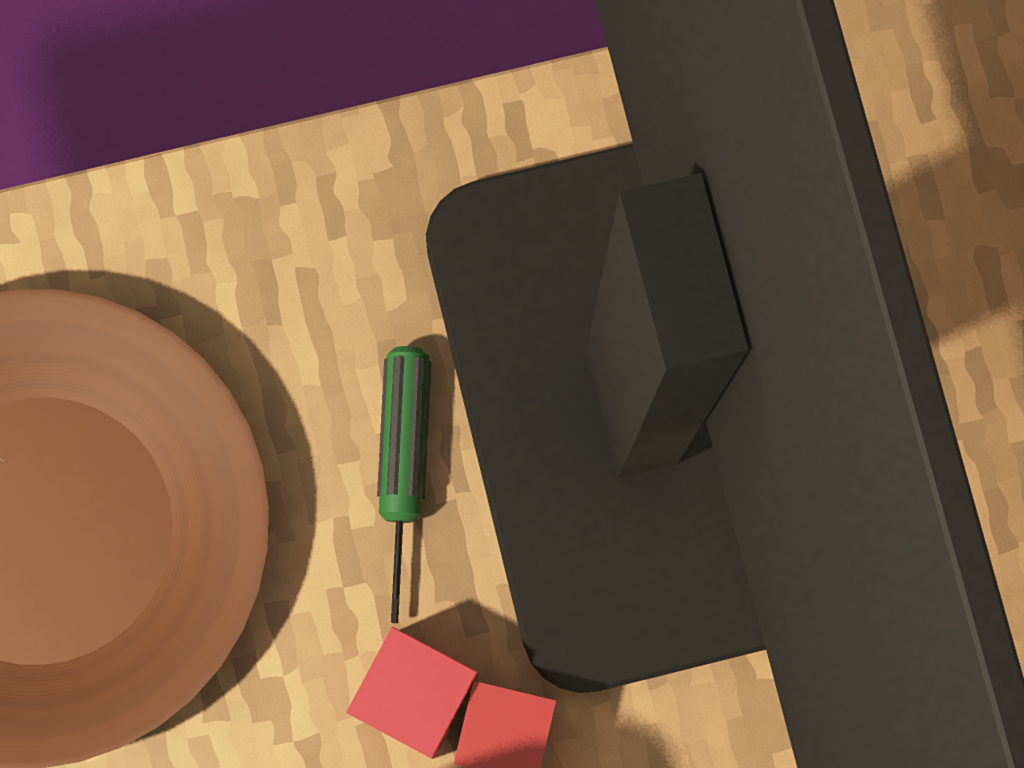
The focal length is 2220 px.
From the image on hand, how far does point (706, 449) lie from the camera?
91.8 centimetres

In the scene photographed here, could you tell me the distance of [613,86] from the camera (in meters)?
0.953

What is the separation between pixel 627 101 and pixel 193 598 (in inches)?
10.87

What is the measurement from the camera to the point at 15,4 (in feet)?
5.830

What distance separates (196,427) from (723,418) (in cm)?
25.9

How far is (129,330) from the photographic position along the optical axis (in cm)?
91.4

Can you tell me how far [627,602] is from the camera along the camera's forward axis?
0.908 meters

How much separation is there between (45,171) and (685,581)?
98.6 centimetres

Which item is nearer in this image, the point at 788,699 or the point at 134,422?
the point at 788,699

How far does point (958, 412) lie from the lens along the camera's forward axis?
0.931 m

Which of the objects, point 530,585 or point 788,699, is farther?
point 530,585

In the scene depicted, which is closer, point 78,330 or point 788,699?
point 788,699

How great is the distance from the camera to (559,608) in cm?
90.7

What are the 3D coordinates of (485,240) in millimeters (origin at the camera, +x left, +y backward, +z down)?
(11, -932, -60)

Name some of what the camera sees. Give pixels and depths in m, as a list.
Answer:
- monitor (778, 377): 0.618 m

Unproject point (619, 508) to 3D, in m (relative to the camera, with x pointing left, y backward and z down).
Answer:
(-0.044, -0.914, 0.051)

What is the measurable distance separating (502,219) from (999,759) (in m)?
0.509

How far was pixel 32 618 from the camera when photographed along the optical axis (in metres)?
0.912
